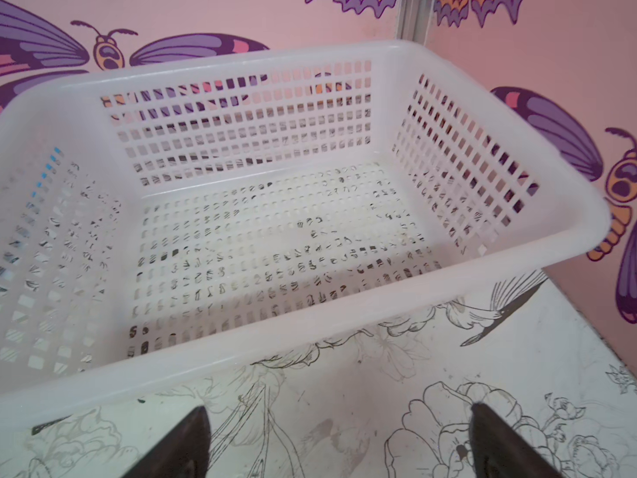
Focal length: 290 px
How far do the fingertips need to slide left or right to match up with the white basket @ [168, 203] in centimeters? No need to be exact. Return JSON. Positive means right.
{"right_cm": -18}
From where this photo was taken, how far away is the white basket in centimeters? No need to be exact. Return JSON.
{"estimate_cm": 30}
